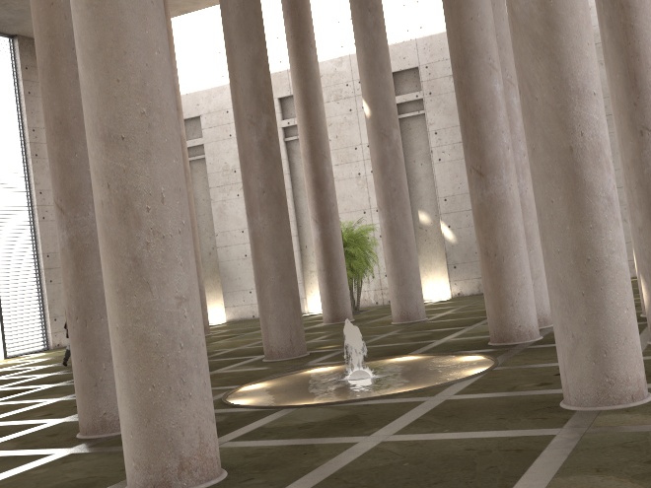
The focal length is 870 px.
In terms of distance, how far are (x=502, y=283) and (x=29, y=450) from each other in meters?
7.40

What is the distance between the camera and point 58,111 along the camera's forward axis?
10708 mm

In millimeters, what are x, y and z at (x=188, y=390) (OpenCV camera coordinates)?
(-1139, 1225, 7416)

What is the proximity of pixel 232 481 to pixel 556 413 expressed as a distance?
3105 mm

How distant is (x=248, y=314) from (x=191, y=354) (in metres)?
23.1

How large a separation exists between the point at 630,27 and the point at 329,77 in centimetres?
1778

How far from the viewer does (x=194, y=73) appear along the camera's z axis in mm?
31026

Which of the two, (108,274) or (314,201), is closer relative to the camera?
(108,274)

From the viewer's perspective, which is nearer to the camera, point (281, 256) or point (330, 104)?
point (281, 256)

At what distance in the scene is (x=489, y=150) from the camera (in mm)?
13938

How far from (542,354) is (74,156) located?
6.83 meters

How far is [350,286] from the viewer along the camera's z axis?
26.5 metres

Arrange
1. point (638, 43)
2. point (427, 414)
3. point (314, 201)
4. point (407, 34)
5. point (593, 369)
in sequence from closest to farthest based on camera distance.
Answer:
1. point (593, 369)
2. point (427, 414)
3. point (638, 43)
4. point (314, 201)
5. point (407, 34)

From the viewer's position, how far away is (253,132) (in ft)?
53.5

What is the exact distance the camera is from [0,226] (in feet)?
91.1

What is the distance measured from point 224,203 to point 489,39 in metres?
17.9

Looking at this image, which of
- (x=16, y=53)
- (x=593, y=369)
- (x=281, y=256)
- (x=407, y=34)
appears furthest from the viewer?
(x=16, y=53)

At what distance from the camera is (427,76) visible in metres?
27.2

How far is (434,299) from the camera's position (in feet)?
90.7

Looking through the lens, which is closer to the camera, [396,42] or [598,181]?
[598,181]

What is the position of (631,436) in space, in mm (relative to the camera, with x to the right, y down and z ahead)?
(2464, 1546, 7031)

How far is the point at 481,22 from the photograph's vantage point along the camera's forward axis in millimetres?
13986

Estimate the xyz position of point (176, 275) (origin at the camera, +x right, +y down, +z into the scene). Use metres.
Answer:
(-1.26, 0.26, 7.44)
